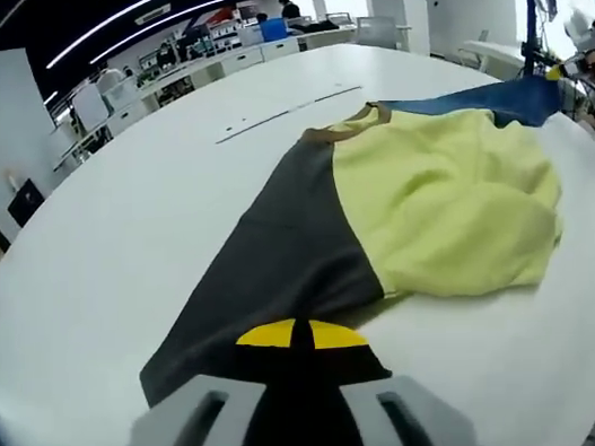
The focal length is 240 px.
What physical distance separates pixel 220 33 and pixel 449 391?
250.65 inches

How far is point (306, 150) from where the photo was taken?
25.7 centimetres

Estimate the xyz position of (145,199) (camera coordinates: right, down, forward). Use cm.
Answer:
(-21.6, -3.3, 28.7)

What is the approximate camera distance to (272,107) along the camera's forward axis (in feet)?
1.278

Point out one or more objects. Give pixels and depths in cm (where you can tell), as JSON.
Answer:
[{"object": "blue sleeve", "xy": [519, 97]}, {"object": "grey sleeve", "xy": [288, 238], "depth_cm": 18.1}, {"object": "white table", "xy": [152, 216], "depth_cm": 25.5}]

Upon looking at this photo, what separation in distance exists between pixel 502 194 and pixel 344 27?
3.032 m

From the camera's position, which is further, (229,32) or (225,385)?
(229,32)

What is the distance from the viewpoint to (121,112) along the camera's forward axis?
57.20 inches

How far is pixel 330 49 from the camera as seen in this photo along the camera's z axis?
0.783m

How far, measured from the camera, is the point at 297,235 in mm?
182

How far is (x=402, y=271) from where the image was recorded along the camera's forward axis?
5.53 inches

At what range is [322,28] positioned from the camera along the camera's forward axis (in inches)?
78.38

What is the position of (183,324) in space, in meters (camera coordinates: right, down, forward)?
(-0.084, 0.075, 0.150)

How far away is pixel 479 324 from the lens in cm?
10.9

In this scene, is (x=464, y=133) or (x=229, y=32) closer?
(x=464, y=133)

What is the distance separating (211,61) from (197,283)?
7.807ft

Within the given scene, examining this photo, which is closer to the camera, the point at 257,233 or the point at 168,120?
the point at 257,233

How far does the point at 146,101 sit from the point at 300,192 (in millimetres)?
2253
